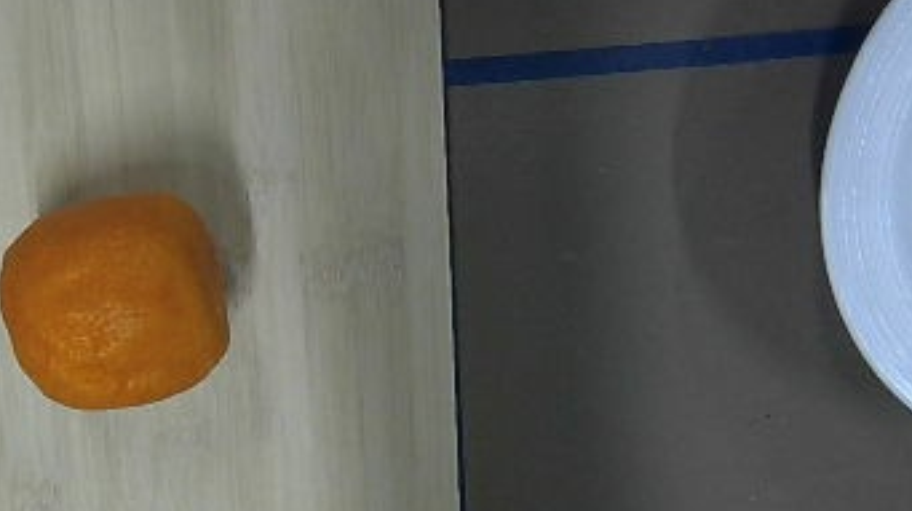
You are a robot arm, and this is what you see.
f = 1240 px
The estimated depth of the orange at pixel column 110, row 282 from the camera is 38.8 cm.
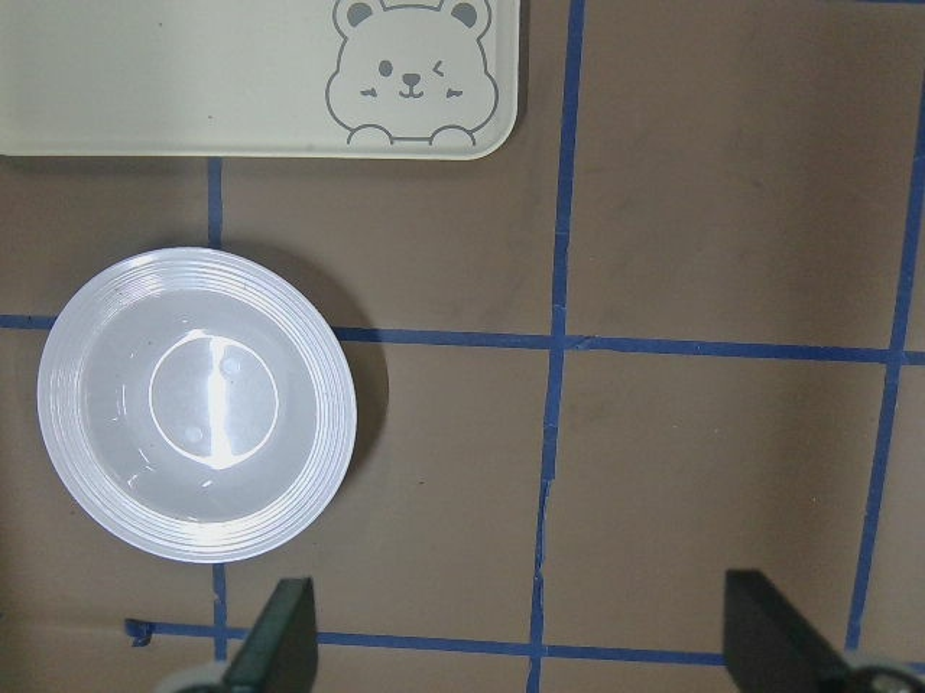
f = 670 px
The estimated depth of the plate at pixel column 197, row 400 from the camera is 48.8 cm.
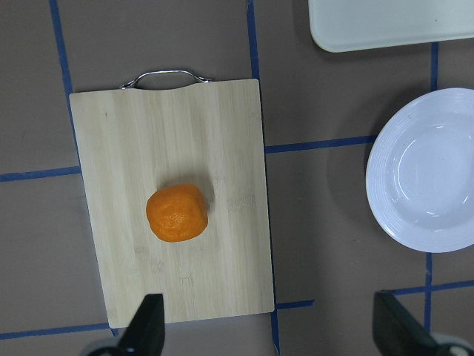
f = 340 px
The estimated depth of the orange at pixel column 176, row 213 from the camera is 40.4 cm.
